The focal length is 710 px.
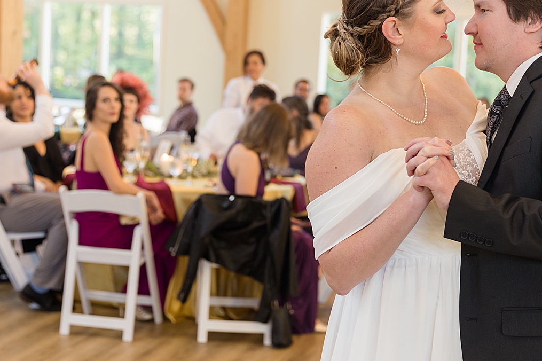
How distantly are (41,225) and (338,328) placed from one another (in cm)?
347

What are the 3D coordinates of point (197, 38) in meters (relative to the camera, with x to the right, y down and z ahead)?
(-1.20, -2.33, 11.60)

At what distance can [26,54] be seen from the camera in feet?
41.3

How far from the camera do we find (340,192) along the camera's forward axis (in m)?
1.52

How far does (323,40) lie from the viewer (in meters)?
11.2

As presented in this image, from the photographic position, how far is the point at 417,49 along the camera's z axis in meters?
1.61

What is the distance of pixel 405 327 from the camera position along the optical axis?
1552mm

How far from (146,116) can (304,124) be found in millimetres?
6095

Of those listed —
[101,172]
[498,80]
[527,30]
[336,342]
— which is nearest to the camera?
[527,30]

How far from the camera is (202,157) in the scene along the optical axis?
17.7 ft

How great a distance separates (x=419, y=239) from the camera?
1.59m

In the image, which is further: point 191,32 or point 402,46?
point 191,32

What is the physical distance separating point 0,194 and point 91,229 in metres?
0.85

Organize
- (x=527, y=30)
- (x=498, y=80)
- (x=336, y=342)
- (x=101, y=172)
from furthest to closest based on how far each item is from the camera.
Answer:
(x=498, y=80)
(x=101, y=172)
(x=336, y=342)
(x=527, y=30)

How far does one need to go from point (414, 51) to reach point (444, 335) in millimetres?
636

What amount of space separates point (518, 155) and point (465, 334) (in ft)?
1.22

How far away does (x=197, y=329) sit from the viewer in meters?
4.32

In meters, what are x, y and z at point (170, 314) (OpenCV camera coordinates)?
(-0.63, 0.84, 4.50)

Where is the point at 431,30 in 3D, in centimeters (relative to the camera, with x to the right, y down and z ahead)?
(37, -34, 160)

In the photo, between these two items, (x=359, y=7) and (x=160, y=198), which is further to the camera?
(x=160, y=198)

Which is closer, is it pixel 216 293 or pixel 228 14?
pixel 216 293

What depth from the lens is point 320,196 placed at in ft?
5.09

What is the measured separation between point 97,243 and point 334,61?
2936 mm
